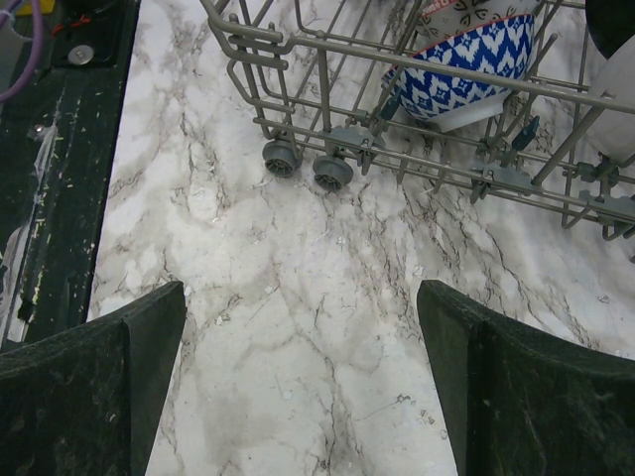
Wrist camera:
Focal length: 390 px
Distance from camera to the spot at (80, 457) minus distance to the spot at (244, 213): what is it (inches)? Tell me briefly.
Close to -10.5 inches.
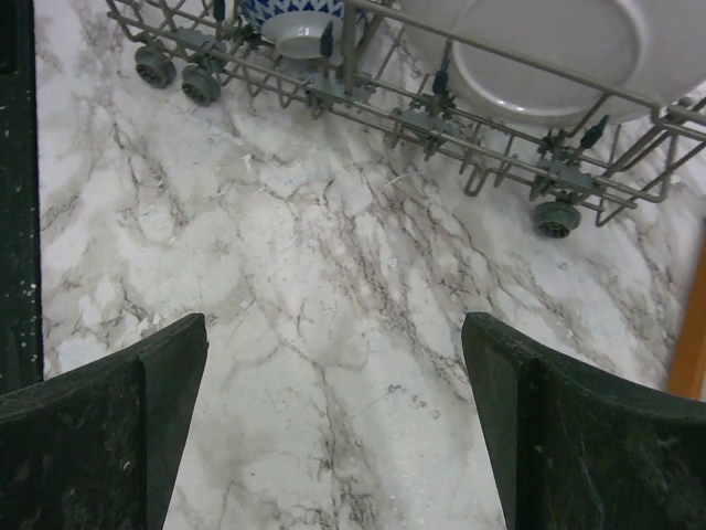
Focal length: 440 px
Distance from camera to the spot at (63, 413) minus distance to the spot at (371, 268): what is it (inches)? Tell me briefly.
Close to -11.1 inches.
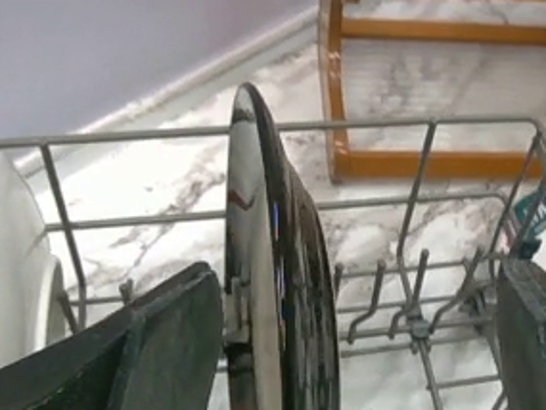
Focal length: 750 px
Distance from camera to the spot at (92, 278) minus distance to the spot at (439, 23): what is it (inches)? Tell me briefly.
Close to -6.3 inches.
